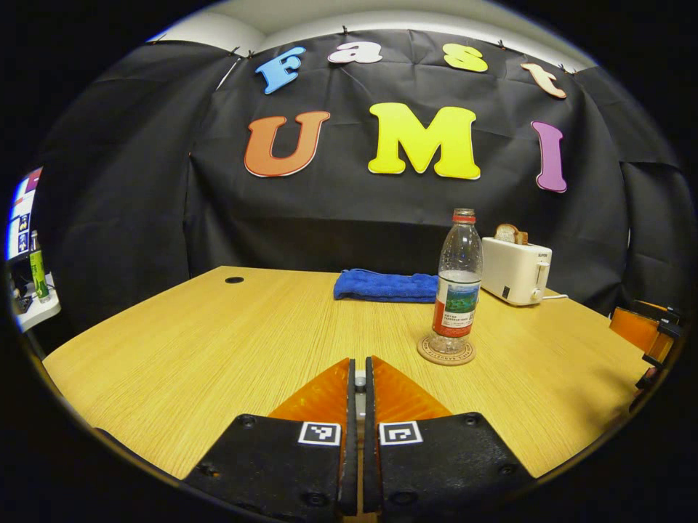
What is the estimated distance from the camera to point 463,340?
0.293m

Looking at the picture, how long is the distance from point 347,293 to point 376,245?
0.744ft

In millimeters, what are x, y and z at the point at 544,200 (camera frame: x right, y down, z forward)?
(643, -238, 544)

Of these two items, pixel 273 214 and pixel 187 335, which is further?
pixel 273 214

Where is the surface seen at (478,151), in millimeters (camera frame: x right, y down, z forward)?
(399, -398, 569)

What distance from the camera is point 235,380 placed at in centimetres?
22.4

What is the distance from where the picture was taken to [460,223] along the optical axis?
0.265 m

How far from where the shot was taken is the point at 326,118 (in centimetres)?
64.5

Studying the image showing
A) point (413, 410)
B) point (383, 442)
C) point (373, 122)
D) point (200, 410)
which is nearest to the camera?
point (383, 442)

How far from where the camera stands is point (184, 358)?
0.238 meters

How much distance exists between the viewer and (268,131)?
2.226 ft

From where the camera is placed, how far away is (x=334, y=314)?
1.451ft

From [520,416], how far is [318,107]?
1.002 meters

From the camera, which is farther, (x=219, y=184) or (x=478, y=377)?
(x=219, y=184)

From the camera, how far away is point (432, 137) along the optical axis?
1.950ft

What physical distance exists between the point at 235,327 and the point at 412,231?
545 millimetres

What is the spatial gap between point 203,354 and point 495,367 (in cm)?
41.8

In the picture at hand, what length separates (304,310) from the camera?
447 mm

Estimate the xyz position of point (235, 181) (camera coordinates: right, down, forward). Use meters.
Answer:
(-0.400, -0.317, 0.705)

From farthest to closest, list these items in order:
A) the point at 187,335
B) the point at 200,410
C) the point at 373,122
the point at 373,122
the point at 187,335
the point at 200,410

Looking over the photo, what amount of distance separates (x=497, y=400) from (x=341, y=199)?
2.168 feet

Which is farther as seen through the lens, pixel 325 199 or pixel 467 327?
pixel 325 199

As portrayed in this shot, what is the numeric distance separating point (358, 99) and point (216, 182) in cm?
59.9
